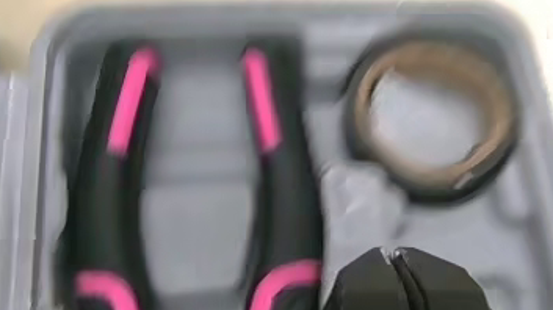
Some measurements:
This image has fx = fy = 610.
Prompt: The tape roll: how wide? Use a full sentence.
Response: In reality, the tape roll is 4.4 centimetres wide.

